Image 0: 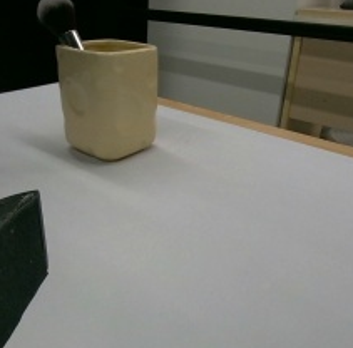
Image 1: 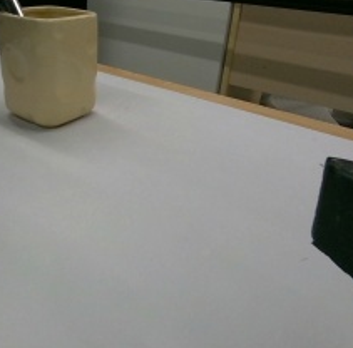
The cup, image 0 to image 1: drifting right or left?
left

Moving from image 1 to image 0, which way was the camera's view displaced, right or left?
left

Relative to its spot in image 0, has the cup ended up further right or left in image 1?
left

